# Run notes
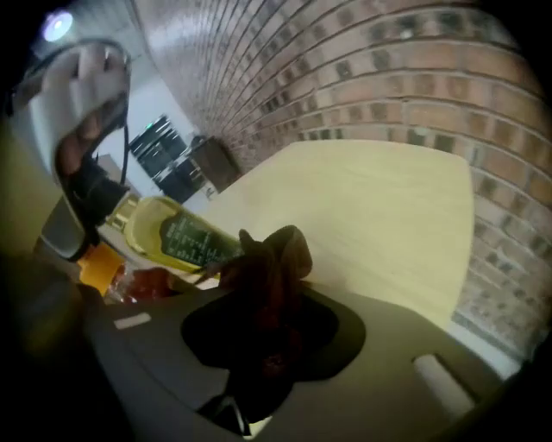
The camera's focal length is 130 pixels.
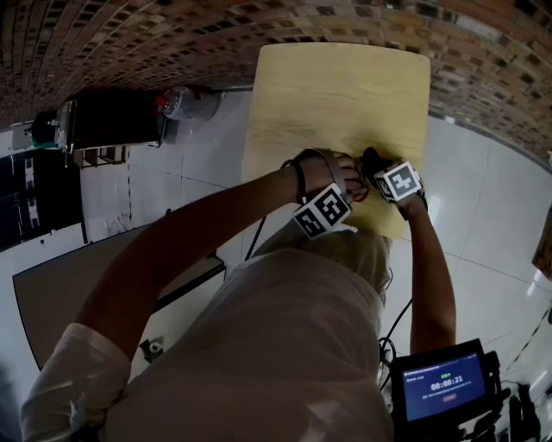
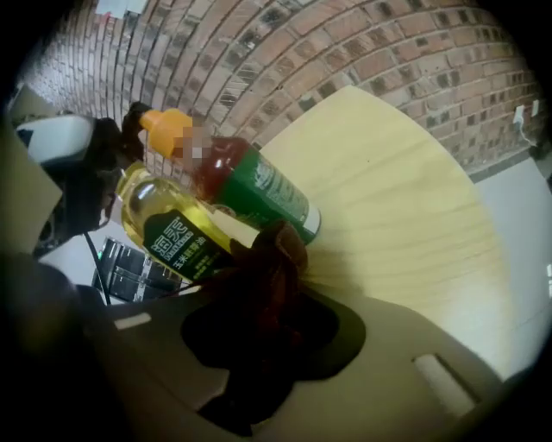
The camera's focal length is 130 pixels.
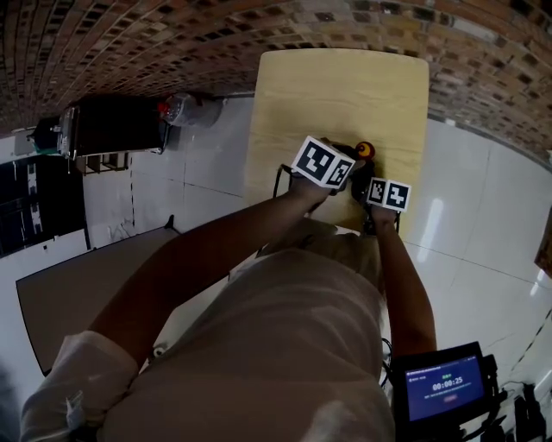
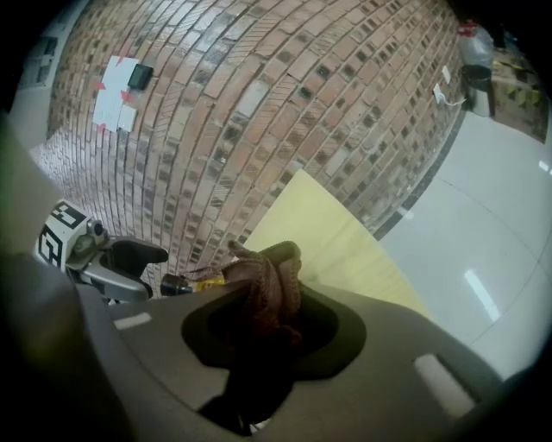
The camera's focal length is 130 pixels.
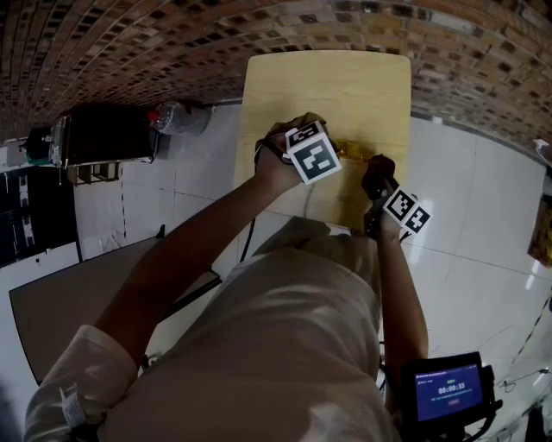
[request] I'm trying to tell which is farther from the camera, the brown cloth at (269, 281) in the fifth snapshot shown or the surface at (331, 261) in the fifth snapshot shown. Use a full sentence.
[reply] Out of the brown cloth at (269, 281) in the fifth snapshot shown and the surface at (331, 261) in the fifth snapshot shown, the one further from the camera is the surface at (331, 261) in the fifth snapshot shown.
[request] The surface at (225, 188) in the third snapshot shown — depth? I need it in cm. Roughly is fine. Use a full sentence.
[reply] The depth at the surface at (225, 188) in the third snapshot shown is 8 centimetres.
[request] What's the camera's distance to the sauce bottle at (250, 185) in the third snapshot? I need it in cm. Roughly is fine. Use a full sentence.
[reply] The sauce bottle at (250, 185) in the third snapshot sits 8 centimetres from the camera.
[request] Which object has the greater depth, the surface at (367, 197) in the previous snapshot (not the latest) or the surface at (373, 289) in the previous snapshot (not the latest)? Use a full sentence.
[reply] Between the surface at (367, 197) in the previous snapshot (not the latest) and the surface at (373, 289) in the previous snapshot (not the latest), the object deeper in the scene is the surface at (367, 197) in the previous snapshot (not the latest).
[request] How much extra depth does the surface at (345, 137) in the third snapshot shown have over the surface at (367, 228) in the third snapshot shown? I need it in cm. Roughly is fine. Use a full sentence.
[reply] Taking the surface at (367, 228) in the third snapshot shown as the reference, the surface at (345, 137) in the third snapshot shown is farther away by 7 centimetres.
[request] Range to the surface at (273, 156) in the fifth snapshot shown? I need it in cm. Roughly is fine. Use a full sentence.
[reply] The distance from the camera to the surface at (273, 156) in the fifth snapshot shown is 42 centimetres.
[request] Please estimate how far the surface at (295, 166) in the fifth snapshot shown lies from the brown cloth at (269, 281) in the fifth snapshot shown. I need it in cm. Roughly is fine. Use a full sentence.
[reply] The distance separating the surface at (295, 166) in the fifth snapshot shown and the brown cloth at (269, 281) in the fifth snapshot shown is roughly 44 centimetres.
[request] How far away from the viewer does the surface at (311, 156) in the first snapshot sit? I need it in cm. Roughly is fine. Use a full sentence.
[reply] Measured from the camera, the surface at (311, 156) in the first snapshot is 37 centimetres away.
